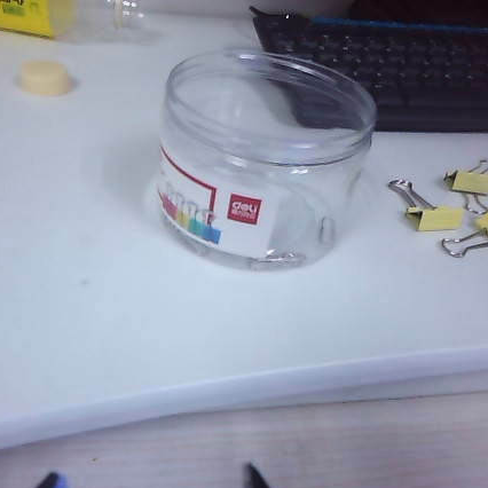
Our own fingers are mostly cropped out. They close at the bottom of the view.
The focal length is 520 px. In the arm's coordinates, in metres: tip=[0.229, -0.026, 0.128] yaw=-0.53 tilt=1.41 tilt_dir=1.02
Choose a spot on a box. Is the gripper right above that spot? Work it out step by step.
Box: pixel (265, 159)
Spot straight below the gripper: below the image
Gap right in the image ≈ 0.032 m
Gap up in the image ≈ 0.145 m
Image right, in the arm's axes = (cos(yaw), sin(yaw)) = (cos(-0.53), sin(-0.53)) = (0.863, -0.506)
Image up, in the arm's axes = (-sin(yaw), cos(yaw)) = (0.506, 0.863)
Move = gap right × image right + gap up × image up = 0.032 × (0.863, -0.506) + 0.145 × (0.506, 0.863) = (0.101, 0.109) m
New position = tip + move = (0.229, -0.026) + (0.101, 0.109) = (0.330, 0.083) m
Length of the move = √(0.101² + 0.109²) = 0.149 m
Lined up (within 0.02 m)? 0.149 ≥ 0.02, so no
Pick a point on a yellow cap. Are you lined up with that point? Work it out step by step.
Yellow cap: pixel (44, 77)
Spot straight below the gripper: below the image
Gap right in the image ≈ -0.101 m
Gap up in the image ≈ 0.311 m
Image right, in the arm's axes = (cos(yaw), sin(yaw)) = (cos(-0.53), sin(-0.53)) = (0.863, -0.506)
Image up, in the arm's axes = (-sin(yaw), cos(yaw)) = (0.506, 0.863)
Move = gap right × image right + gap up × image up = -0.101 × (0.863, -0.506) + 0.311 × (0.506, 0.863) = (0.070, 0.319) m
New position = tip + move = (0.229, -0.026) + (0.070, 0.319) = (0.299, 0.293) m
Length of the move = √(0.070² + 0.319²) = 0.327 m
Lined up (within 0.02 m)? 0.327 ≥ 0.02, so no
